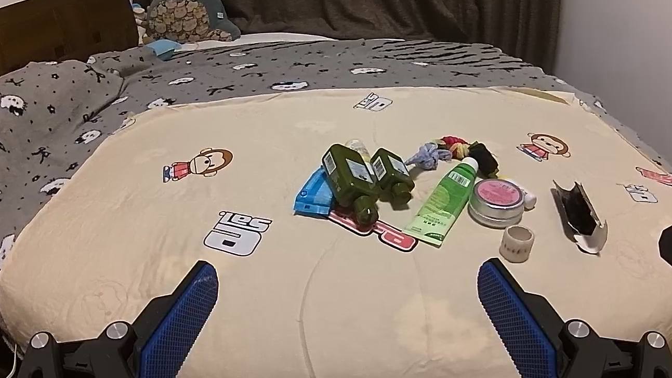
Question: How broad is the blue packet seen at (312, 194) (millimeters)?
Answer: My estimate is 38 mm.

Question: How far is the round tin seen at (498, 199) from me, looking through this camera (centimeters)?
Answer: 33.8 cm, roughly.

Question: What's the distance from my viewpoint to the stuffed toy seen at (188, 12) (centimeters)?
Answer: Looks like 141.4 cm.

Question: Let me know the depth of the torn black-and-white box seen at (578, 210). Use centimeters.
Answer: I'd say 31.2 cm.

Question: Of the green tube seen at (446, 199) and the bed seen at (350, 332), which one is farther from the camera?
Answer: Looks like the green tube.

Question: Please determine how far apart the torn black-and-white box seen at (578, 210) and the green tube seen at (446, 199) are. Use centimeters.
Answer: Roughly 17.2 cm in a straight line.

